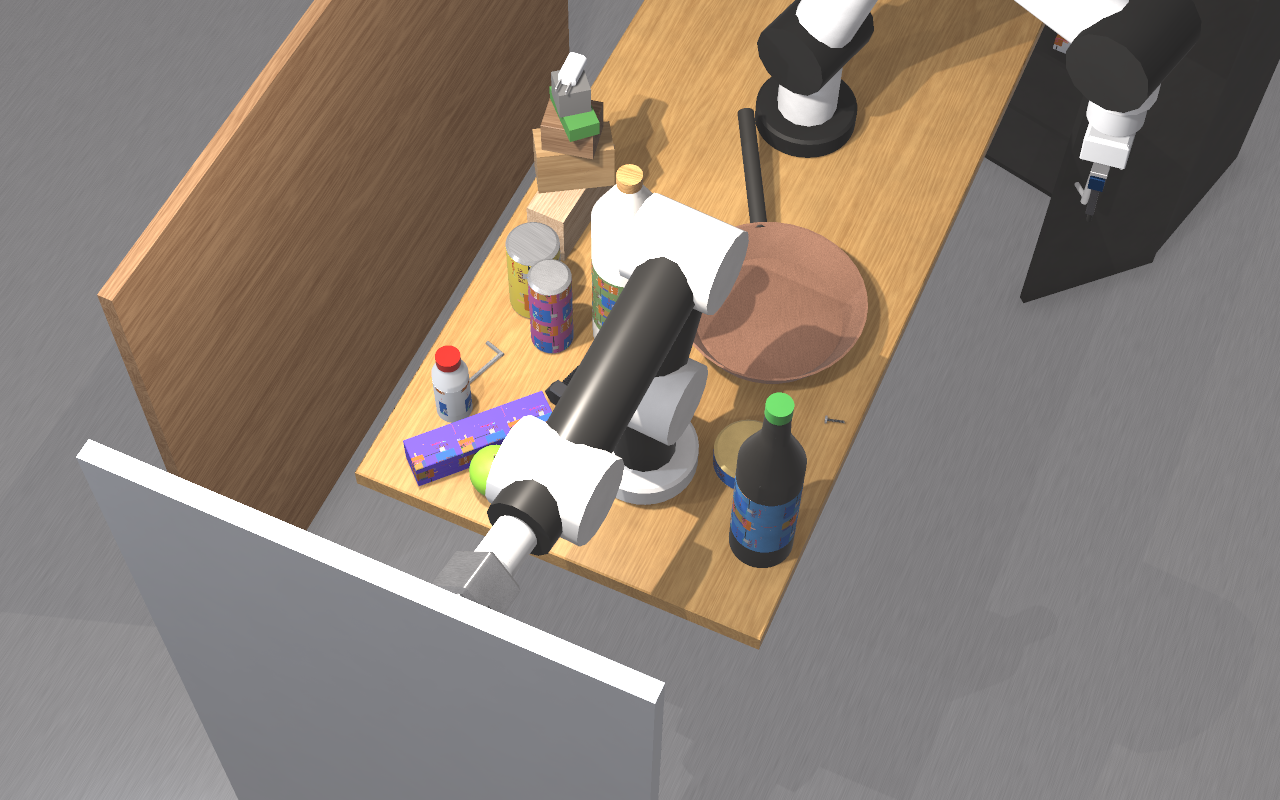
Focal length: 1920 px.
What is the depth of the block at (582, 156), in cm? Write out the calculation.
True size ~ 9.9 cm
Edges: (534, 161), (613, 153)
Size in pixels = sqrt((613 - 534)**2 + (161 - 153)**2) = 79 px
Distance from the camera = focal length * true size / size in pixels = 1920 * 9.9 / 79 = 240.6 cm
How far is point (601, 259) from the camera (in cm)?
222.5
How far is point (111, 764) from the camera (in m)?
2.825
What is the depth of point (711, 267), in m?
2.016
